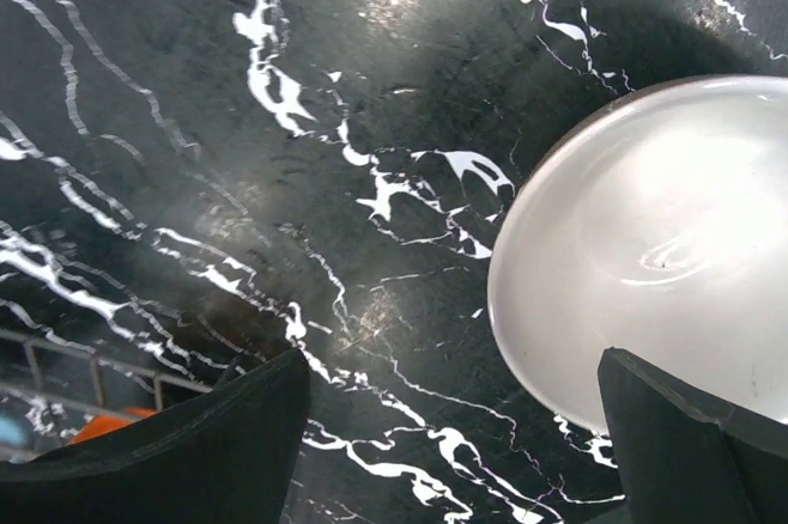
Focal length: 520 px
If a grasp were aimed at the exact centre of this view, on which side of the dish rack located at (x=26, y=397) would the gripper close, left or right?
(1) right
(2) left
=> (1) right
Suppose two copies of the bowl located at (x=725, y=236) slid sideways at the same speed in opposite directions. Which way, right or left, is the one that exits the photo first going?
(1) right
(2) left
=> (1) right
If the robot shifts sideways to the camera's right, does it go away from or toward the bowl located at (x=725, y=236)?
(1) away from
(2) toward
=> (2) toward
